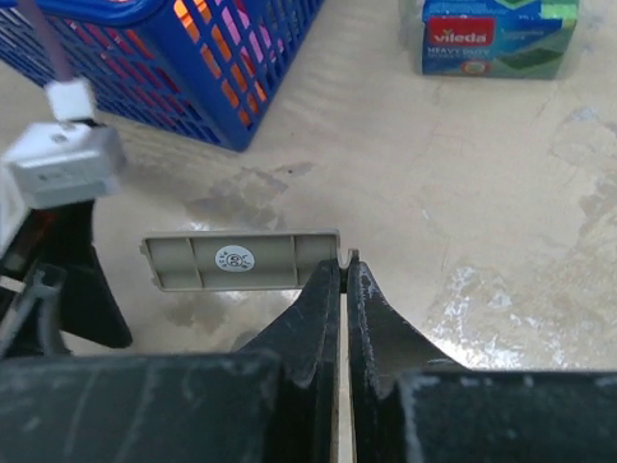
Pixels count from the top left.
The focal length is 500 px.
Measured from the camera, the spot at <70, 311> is 352 mm away.
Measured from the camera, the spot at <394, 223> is 401 mm away.
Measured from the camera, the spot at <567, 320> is 347 mm away.
